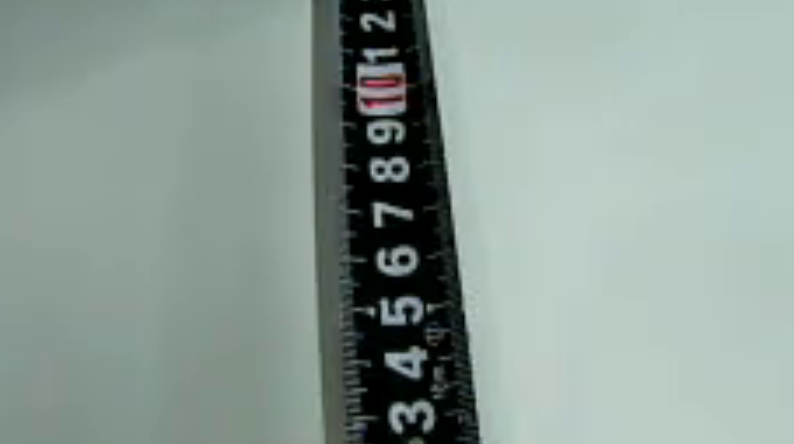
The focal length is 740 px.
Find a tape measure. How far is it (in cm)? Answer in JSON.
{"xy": [403, 340], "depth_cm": 12.6}
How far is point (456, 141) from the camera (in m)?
0.17
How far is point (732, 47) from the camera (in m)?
0.19
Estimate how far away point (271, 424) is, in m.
0.14
